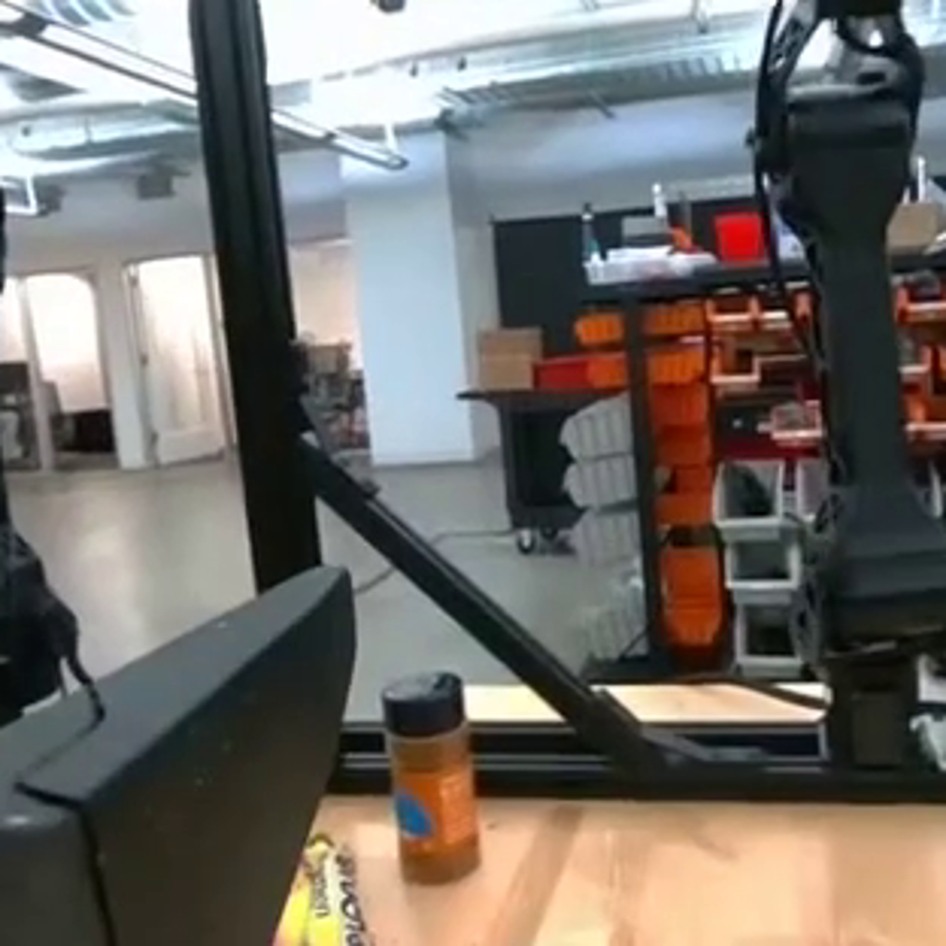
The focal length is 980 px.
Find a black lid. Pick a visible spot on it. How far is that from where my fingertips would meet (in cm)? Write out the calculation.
Where the fingertips would meet: pixel (657, 602), depth ≈ 10.9 cm
Black lid: pixel (419, 698), depth ≈ 52.3 cm
Forward = object depth - fingertip depth = 52.3 - 10.9 = 41.4 cm
Right of the fingertips ≈ -8.7 cm
Down from the fingertips ≈ 12.2 cm
Straight-line distance = √(forward² + right² + down²) = √(41.4² + (-8.7)² + 12.2²) = 44.0 cm
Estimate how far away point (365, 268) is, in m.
5.255
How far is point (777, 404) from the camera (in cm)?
241.7
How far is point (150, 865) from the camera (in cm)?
6.5
